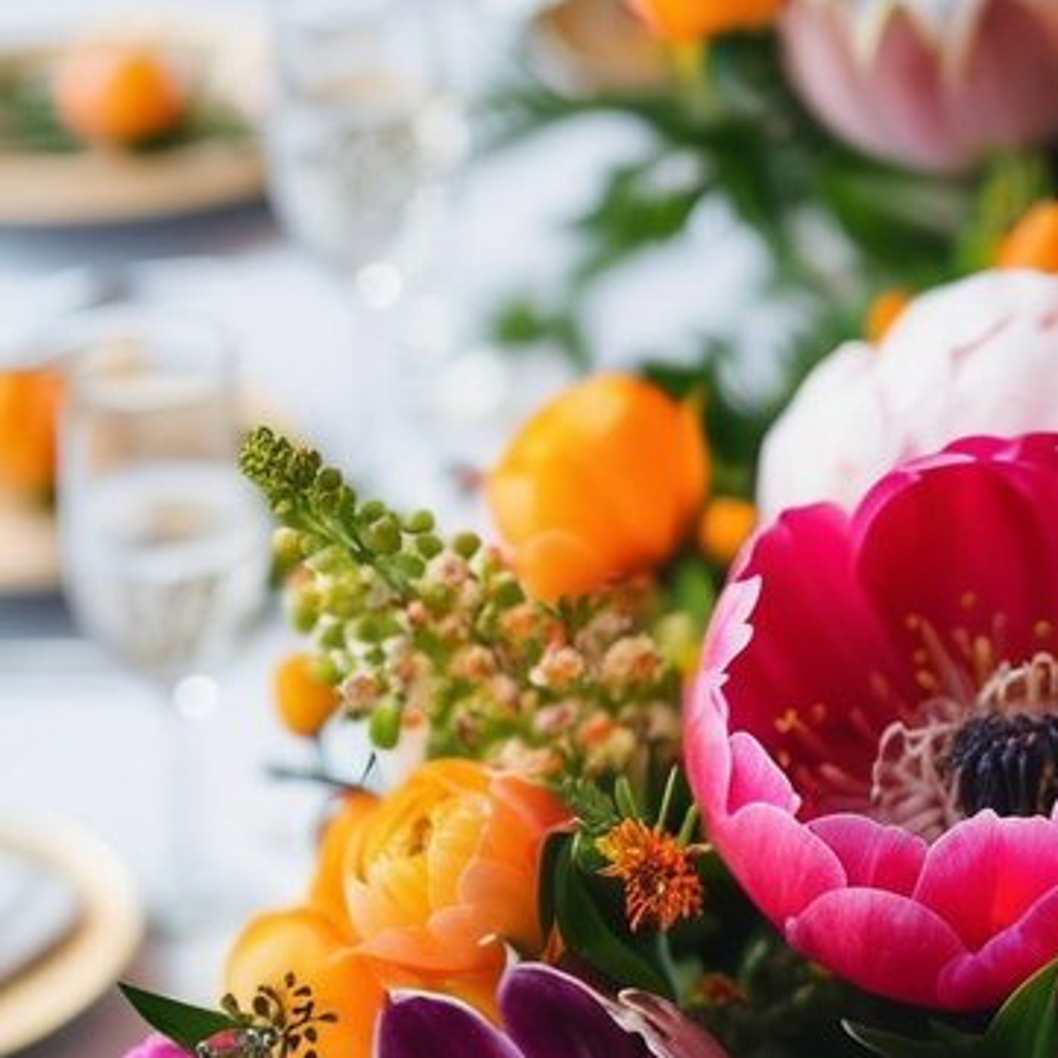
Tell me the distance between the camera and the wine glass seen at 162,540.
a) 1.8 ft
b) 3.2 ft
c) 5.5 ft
c
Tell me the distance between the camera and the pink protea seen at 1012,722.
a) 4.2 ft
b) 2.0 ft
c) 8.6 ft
a
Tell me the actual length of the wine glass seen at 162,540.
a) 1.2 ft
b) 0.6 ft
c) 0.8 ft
b
